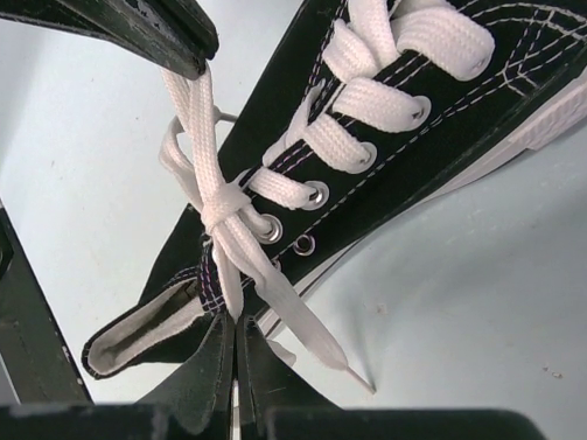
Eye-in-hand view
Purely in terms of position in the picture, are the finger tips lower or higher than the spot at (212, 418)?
Higher.
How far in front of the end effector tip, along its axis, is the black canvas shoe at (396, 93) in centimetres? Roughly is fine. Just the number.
2
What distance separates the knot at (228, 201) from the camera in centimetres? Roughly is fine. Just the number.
13
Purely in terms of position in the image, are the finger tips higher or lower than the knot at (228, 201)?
Lower.
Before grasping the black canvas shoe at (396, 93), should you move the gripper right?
Yes.
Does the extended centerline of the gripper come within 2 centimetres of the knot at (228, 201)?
No.
